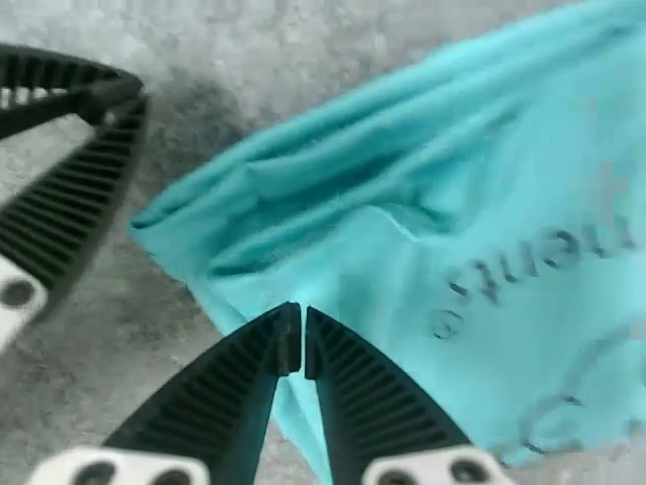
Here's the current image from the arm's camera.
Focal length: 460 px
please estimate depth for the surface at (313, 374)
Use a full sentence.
The distance from the camera to the surface at (313, 374) is 115 mm.
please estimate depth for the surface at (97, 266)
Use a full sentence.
The distance from the camera to the surface at (97, 266) is 187 mm.
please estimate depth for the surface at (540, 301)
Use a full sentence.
The distance from the camera to the surface at (540, 301) is 169 mm.
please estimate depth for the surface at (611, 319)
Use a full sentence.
The distance from the camera to the surface at (611, 319) is 172 mm.
